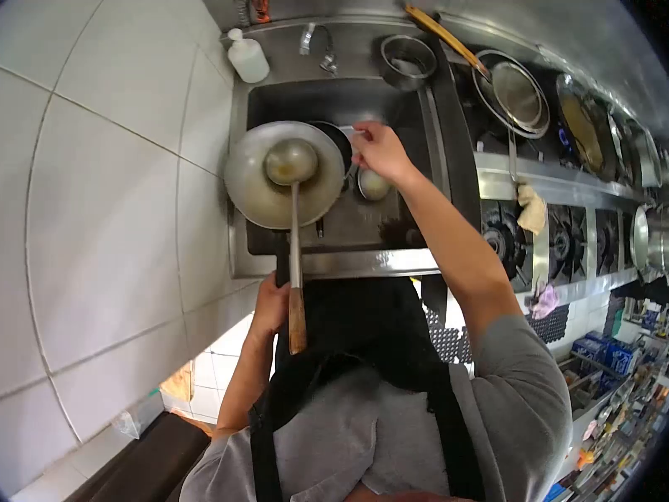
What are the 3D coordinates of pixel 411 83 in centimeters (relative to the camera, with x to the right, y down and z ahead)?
(23.3, -47.9, 60.6)

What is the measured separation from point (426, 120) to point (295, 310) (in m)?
0.61

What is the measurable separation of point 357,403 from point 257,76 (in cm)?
82.2

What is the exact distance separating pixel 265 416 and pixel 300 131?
1.985 ft

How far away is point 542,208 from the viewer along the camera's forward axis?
65.6 cm

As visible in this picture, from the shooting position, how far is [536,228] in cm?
68.0

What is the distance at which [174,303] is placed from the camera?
15.04 inches

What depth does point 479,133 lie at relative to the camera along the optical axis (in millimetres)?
570

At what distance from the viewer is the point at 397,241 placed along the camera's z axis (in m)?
1.05

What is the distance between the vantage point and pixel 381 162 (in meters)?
0.42

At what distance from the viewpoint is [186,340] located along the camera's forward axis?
400 mm

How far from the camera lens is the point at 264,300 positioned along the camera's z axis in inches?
19.14

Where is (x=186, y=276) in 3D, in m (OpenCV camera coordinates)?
(-0.277, 0.049, 0.425)

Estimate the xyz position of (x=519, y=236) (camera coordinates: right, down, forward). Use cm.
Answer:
(64.5, -4.7, 72.2)

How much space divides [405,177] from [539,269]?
27.89 inches

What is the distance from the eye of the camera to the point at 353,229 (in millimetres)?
1071
